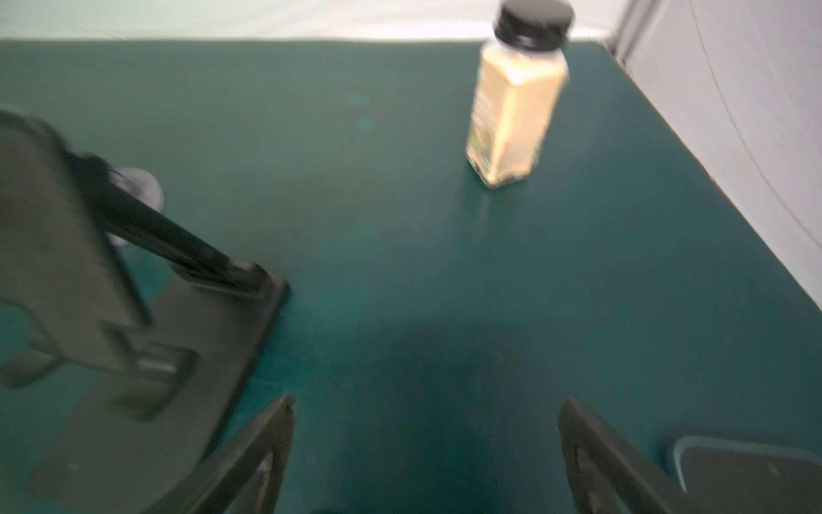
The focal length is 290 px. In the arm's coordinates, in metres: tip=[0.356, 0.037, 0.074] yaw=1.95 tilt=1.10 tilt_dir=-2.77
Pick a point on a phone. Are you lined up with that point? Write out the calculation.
Phone: at (747, 471)
Going straight down, the gripper lands at: (420, 433)
Gap right in the image ≈ 0.145 m
Gap up in the image ≈ -0.016 m
Image right, in the arm's axes = (cos(yaw), sin(yaw)) = (cos(1.95), sin(1.95)) = (-0.370, 0.929)
Image up, in the arm's axes = (-sin(yaw), cos(yaw)) = (-0.929, -0.370)
Move = gap right × image right + gap up × image up = 0.145 × (-0.370, 0.929) + (-0.016) × (-0.929, -0.370) = (-0.039, 0.141) m
Target = tip + move = (0.356, 0.037) + (-0.039, 0.141) = (0.317, 0.178) m
Distance to move = √((-0.039)² + 0.141²) = 0.146 m
Lined up (within 0.02 m)? 0.146 ≥ 0.02, so no
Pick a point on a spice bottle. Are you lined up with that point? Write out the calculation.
Spice bottle: at (512, 112)
Going straight down, the gripper lands at: (420, 433)
Gap right in the image ≈ 0.056 m
Gap up in the image ≈ 0.154 m
Image right, in the arm's axes = (cos(yaw), sin(yaw)) = (cos(1.95), sin(1.95)) = (-0.370, 0.929)
Image up, in the arm's axes = (-sin(yaw), cos(yaw)) = (-0.929, -0.370)
Move = gap right × image right + gap up × image up = 0.056 × (-0.370, 0.929) + 0.154 × (-0.929, -0.370) = (-0.164, -0.005) m
Target = tip + move = (0.356, 0.037) + (-0.164, -0.005) = (0.192, 0.032) m
Distance to move = √((-0.164)² + (-0.005)²) = 0.164 m
Lined up (within 0.02 m)? 0.164 ≥ 0.02, so no
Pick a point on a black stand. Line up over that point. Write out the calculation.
Black stand: at (147, 356)
Going straight down, the gripper lands at: (420, 433)
Gap right in the image ≈ -0.105 m
Gap up in the image ≈ 0.019 m
Image right, in the arm's axes = (cos(yaw), sin(yaw)) = (cos(1.95), sin(1.95)) = (-0.370, 0.929)
Image up, in the arm's axes = (-sin(yaw), cos(yaw)) = (-0.929, -0.370)
Move = gap right × image right + gap up × image up = -0.105 × (-0.370, 0.929) + 0.019 × (-0.929, -0.370) = (0.021, -0.105) m
Target = tip + move = (0.356, 0.037) + (0.021, -0.105) = (0.377, -0.068) m
Distance to move = √(0.021² + (-0.105)²) = 0.107 m
Already lined up (within 0.02 m)? 0.107 ≥ 0.02, so no
